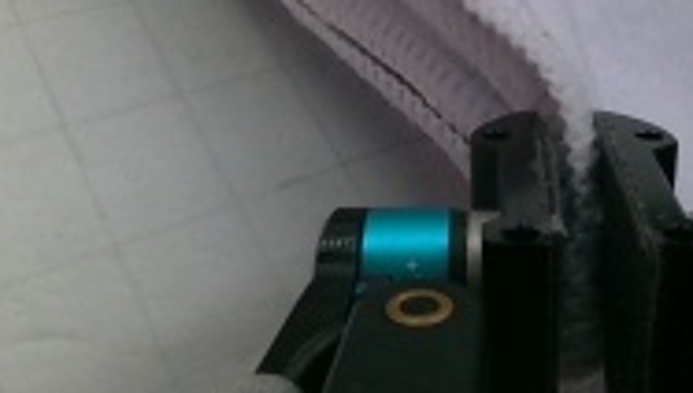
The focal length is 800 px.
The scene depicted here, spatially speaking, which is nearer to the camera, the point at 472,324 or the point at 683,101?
the point at 472,324

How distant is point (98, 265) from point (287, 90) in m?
0.045

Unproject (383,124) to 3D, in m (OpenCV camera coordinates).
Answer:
(0.007, -0.014, 0.150)

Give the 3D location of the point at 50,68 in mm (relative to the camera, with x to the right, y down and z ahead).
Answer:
(-49, -22, 145)

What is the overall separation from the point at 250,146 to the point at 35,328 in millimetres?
43

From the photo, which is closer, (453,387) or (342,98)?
(453,387)

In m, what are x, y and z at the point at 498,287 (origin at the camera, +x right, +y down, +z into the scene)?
(0.015, 0.009, 0.080)

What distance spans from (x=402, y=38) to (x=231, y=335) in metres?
0.052

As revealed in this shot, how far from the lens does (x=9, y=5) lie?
0.151m

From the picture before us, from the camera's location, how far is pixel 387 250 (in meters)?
0.085

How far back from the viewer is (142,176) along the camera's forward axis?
137 mm

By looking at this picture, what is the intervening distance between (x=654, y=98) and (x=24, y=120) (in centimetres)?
11.9

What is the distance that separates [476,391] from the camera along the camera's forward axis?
0.061 m

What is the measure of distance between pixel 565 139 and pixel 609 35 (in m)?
0.078

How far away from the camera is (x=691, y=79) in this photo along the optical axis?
0.168 m

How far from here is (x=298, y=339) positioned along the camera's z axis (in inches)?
3.04

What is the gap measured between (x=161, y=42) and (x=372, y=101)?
40 mm

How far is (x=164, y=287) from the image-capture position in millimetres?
128

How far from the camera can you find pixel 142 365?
0.122 m

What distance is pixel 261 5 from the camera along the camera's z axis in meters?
0.161

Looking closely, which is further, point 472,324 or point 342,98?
point 342,98
